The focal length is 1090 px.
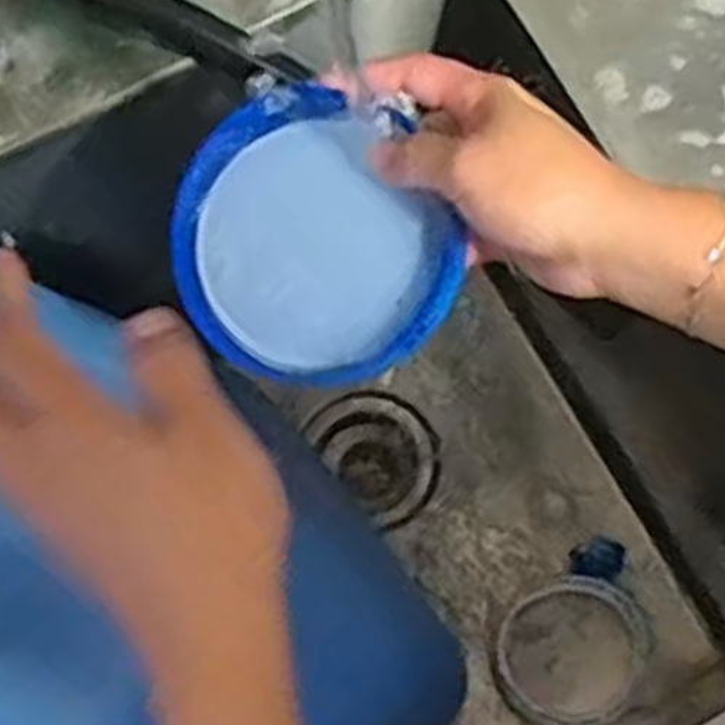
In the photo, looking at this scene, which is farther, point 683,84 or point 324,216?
point 683,84

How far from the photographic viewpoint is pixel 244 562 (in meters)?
0.33

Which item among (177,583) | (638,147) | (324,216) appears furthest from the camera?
(638,147)

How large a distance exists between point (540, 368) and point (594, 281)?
0.47 meters

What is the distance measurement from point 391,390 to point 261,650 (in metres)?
0.59

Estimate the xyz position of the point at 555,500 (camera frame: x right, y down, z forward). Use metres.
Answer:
(0.155, 0.111, 0.860)

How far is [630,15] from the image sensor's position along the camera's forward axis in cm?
59.5

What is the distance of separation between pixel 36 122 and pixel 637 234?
0.35 metres

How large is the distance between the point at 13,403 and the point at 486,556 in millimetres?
561

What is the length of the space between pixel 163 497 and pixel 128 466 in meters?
0.01

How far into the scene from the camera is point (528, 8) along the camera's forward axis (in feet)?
1.97

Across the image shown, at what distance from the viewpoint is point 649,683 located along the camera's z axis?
31.20 inches

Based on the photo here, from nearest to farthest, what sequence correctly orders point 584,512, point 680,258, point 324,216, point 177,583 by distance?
point 177,583
point 680,258
point 324,216
point 584,512

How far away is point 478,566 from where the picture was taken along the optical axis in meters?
0.85

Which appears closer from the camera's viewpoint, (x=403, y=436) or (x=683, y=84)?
(x=683, y=84)

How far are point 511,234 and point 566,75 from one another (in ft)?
0.66

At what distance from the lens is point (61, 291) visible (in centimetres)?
64.9

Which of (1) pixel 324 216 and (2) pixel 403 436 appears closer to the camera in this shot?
(1) pixel 324 216

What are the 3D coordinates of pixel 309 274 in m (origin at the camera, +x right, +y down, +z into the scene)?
(-0.021, -0.036, 0.469)

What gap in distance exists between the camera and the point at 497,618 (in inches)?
32.76

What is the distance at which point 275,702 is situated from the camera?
1.082ft

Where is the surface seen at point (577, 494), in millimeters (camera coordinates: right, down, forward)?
(172, 106, 855)

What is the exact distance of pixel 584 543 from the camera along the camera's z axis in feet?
2.73
